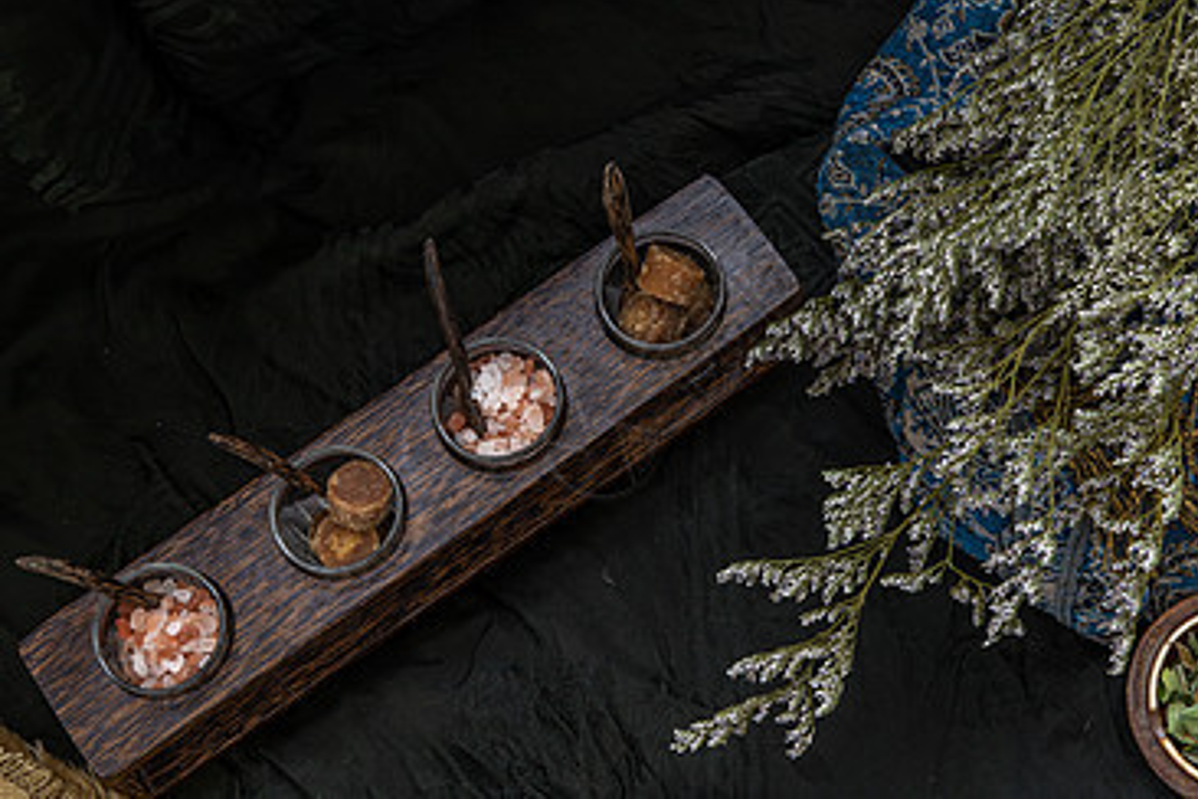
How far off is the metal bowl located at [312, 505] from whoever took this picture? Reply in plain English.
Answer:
I'd say 958 mm.
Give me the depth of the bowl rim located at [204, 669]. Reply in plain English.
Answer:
Looks like 928 mm.
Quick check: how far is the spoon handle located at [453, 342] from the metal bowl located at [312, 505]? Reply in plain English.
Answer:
Straight line: 116 mm.
